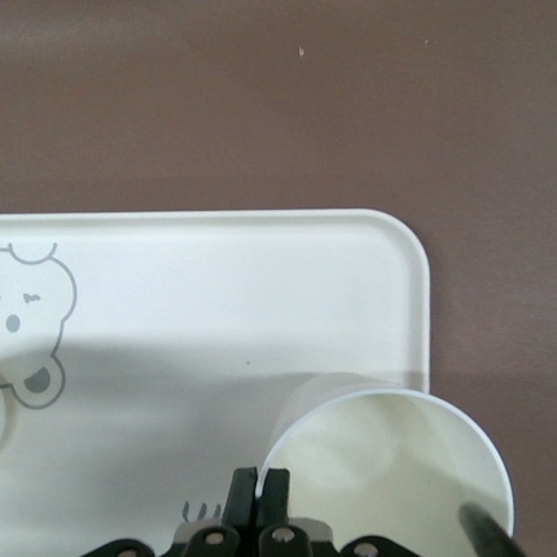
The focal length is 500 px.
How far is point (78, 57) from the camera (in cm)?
28.1
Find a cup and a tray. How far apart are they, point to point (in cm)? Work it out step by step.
Cup: at (384, 459), depth: about 23.0 cm
Tray: at (148, 342), depth: about 26.5 cm
Offset across the image: about 12.9 cm
Depth offset = 26.5 - 23.0 = 3.5 cm
Total distance = sqrt(offset across the image^2 + depth offset^2) = sqrt(12.9^2 + 3.5^2) = 13.4 cm
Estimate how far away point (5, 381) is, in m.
0.27
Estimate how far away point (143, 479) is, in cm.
26.0
